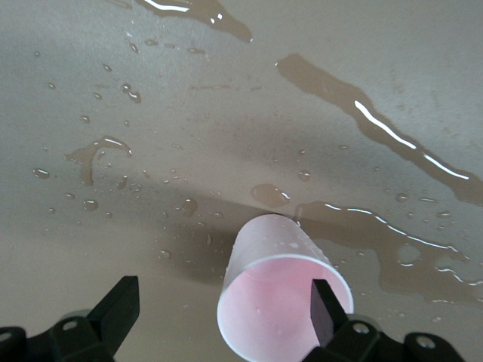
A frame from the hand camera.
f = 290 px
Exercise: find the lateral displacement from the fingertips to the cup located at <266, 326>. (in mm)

26 mm right.

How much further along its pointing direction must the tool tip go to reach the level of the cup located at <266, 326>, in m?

~0.03 m.

